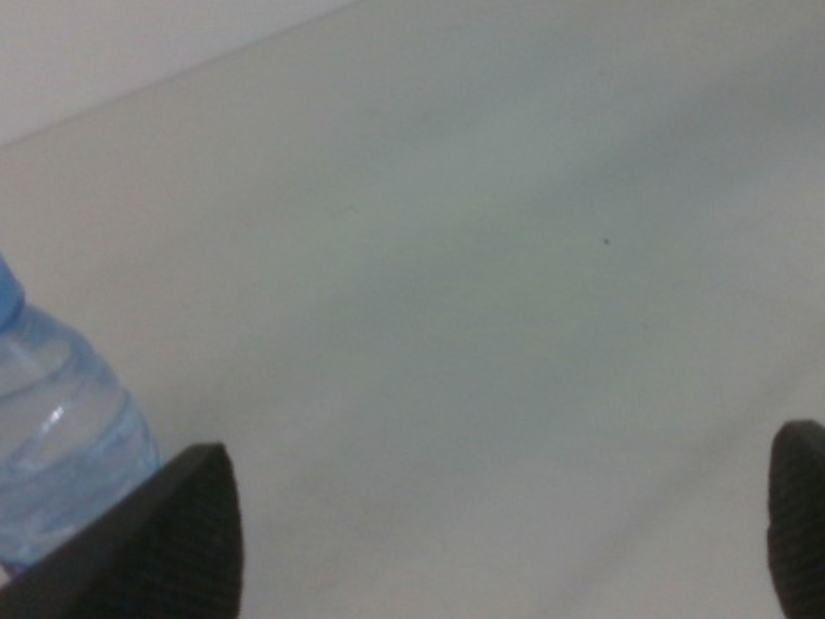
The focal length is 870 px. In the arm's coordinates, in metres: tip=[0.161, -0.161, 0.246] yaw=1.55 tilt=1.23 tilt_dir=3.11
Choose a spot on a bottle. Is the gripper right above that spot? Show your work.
Bottle: pixel (18, 416)
Where the gripper would land: below the image
Gap right in the image ≈ -0.144 m
Gap up in the image ≈ 0.103 m
Image right, in the arm's axes = (cos(yaw), sin(yaw)) = (cos(1.55), sin(1.55)) = (0.021, 1.000)
Image up, in the arm's axes = (-sin(yaw), cos(yaw)) = (-1.000, 0.021)
Move = gap right × image right + gap up × image up = -0.144 × (0.021, 1.000) + 0.103 × (-1.000, 0.021) = (-0.106, -0.142) m
Target = tip + move = (0.161, -0.161) + (-0.106, -0.142) = (0.055, -0.303) m
Distance to move = √((-0.106)² + (-0.142)²) = 0.177 m
Lined up (within 0.02 m)? 0.177 ≥ 0.02, so no
